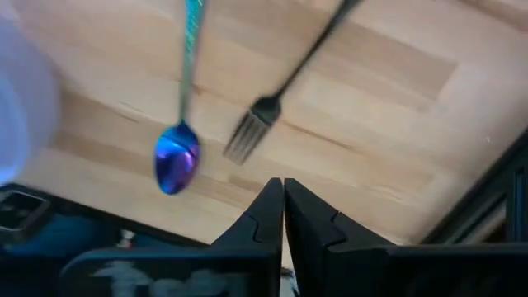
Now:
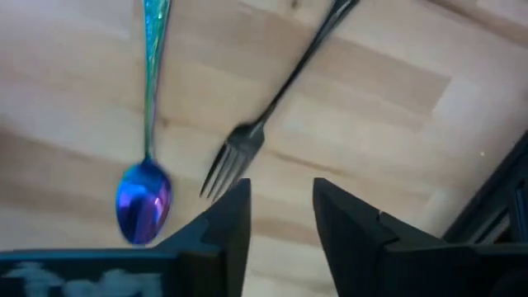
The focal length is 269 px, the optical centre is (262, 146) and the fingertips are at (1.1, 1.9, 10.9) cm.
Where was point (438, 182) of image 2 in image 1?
[443, 164]
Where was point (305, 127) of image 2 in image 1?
[319, 102]
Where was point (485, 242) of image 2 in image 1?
[480, 226]
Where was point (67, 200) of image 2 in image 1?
[117, 154]
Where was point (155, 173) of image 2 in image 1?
[188, 134]
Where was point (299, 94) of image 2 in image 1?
[315, 72]
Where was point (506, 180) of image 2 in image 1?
[506, 167]
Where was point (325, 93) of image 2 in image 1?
[338, 72]
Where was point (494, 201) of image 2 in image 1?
[494, 186]
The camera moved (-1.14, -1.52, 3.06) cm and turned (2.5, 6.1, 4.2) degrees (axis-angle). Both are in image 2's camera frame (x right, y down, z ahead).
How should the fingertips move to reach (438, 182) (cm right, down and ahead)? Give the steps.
Match in image 1: (443, 164)
Lens distortion: small
Without the rotation = (443, 164) rotated by (-2.5, -6.1, -4.2) degrees = (406, 163)
Shift in x = 406 - 438 = -32 px
Pixels from centre = 406 - 262 = 144 px
Depth = (focal length × move right - pixels from centre × move ahead) / shift = (269 × (-1.14) - 144 × 3.06) / (-32) = (-306.66 - 440.64) / (-32) = -747.3 / (-32) = 23.4 cm
Right of the camera ≈ 15.5 cm
Down from the camera ≈ 3.2 cm
Offset = (right, down, depth) - fingertips = (15.5, 3.2, 23.4) - (1.1, 1.9, 10.9) = (14.4, 1.3, 12.5) cm
If I closed now, would that point be between the fingertips? no
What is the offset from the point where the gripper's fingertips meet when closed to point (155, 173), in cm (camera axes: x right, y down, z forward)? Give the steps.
Match in image 1: (188, 134)
Lens distortion: small
Without the rotation = (188, 134) rotated by (-2.5, -6.1, -4.2) degrees = (156, 152)
Shift in y = 152 - 173 = -21 px
Pixels from centre = 152 - 146 = 6 px
Depth = (focal length × move down - pixels from centre × move ahead) / shift = (269 × (-1.52) - 6 × 3.06) / (-21) = (-408.88 - 18.36) / (-21) = -427.24 / (-21) = 20.3 cm
Right of the camera = (x - centre x) × depth / focal length = (155 - 262) × 20.3 / 269 = -8.1 cm
Down from the camera = (y - centre y) × depth / focal length = (173 - 146) × 20.3 / 269 = 2.0 cm
Offset = (right, down, depth) - fingertips = (-8.1, 2.0, 20.3) - (1.1, 1.9, 10.9) = (-9.2, 0.1, 9.4) cm
If I closed now, would that point be between the fingertips? no
